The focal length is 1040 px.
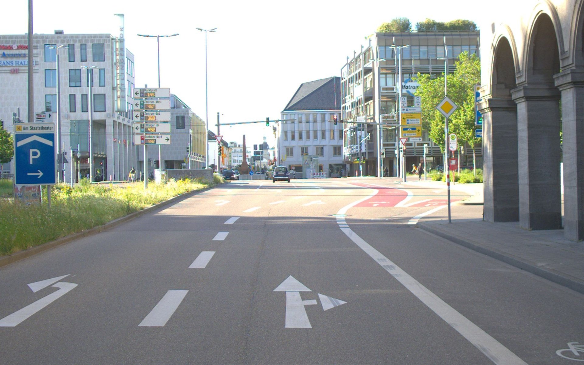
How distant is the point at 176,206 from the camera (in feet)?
121

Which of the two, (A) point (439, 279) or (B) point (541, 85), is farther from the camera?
(B) point (541, 85)

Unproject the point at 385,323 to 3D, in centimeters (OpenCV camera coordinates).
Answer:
(94, 142, 1034)

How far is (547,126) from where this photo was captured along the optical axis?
22327 mm

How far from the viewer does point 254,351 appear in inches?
346

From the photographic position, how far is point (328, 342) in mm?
9285

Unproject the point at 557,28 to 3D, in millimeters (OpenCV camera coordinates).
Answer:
(5556, -3117, 21690)

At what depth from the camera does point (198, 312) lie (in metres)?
11.1

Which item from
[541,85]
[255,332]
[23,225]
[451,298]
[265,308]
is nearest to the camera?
[255,332]

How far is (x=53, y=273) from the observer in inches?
591

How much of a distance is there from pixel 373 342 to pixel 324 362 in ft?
3.46

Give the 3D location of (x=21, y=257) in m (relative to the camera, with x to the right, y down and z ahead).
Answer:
(-4.23, 1.24, 16.42)

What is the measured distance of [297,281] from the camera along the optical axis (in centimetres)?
1411

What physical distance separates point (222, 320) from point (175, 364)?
2311 millimetres

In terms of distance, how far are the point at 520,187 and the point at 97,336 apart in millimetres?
18030

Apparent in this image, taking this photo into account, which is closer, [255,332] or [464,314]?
[255,332]

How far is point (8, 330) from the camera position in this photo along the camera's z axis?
32.0ft

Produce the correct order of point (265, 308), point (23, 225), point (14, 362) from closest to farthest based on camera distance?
point (14, 362), point (265, 308), point (23, 225)

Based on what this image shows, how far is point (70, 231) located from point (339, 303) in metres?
10.4

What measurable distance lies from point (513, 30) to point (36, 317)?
53.9 feet

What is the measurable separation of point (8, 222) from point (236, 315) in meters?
10.0

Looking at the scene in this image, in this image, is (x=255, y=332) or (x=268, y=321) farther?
(x=268, y=321)

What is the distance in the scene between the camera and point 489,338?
957 cm
